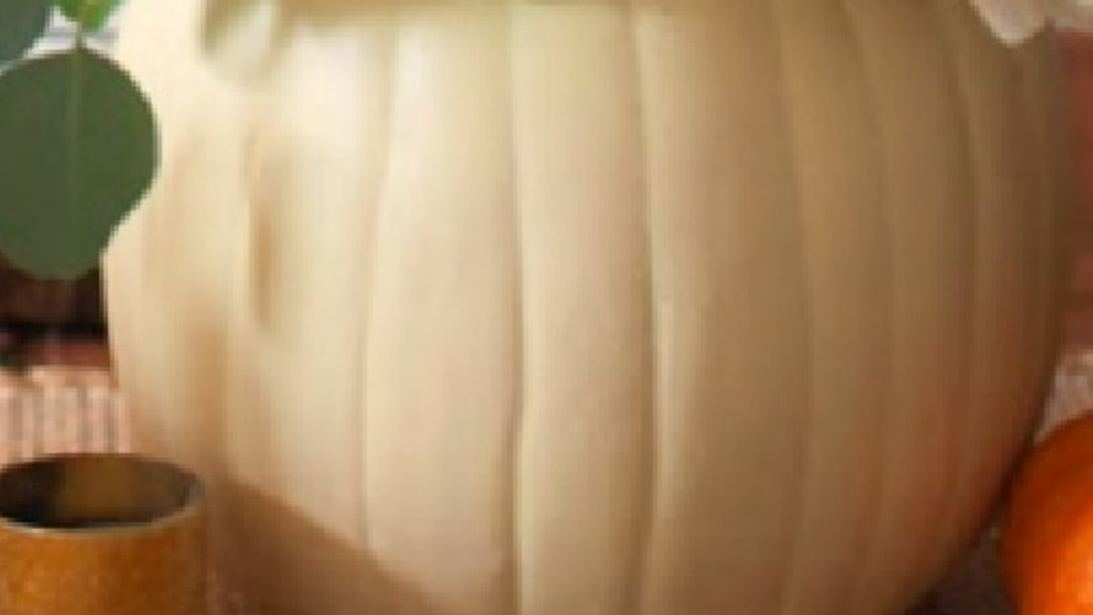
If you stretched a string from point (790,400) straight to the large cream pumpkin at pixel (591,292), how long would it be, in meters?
0.048 m

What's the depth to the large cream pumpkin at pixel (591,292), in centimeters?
104.7 cm

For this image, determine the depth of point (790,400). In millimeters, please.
1057 mm

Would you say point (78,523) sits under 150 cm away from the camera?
yes

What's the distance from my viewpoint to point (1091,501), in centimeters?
109.8 cm

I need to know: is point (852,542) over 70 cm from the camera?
yes

